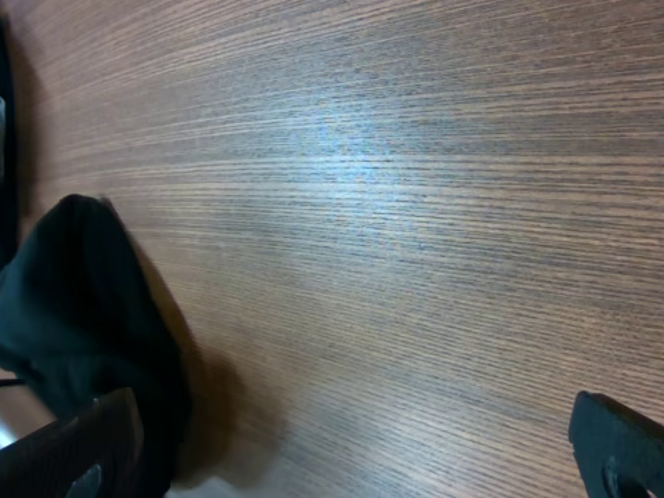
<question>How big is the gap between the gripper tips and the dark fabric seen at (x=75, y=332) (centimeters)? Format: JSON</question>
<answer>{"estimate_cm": 27.8}</answer>
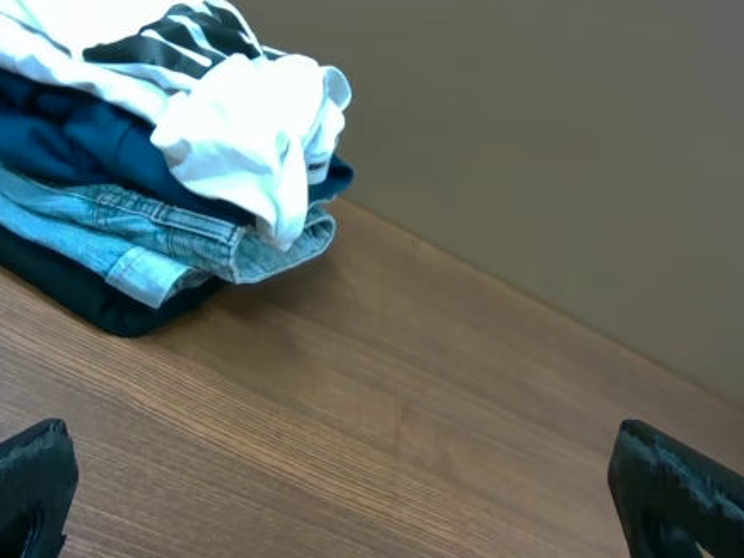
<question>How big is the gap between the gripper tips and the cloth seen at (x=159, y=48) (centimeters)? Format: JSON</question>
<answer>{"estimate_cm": 28.8}</answer>
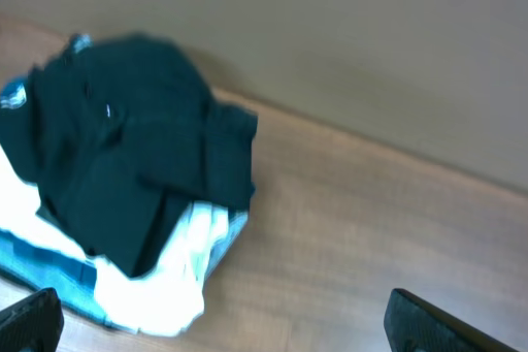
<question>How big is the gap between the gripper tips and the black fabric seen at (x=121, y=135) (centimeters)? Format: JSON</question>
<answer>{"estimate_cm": 19.7}</answer>
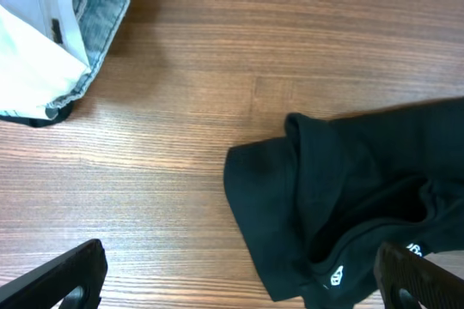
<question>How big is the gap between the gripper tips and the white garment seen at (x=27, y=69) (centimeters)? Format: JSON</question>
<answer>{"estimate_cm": 15.1}</answer>
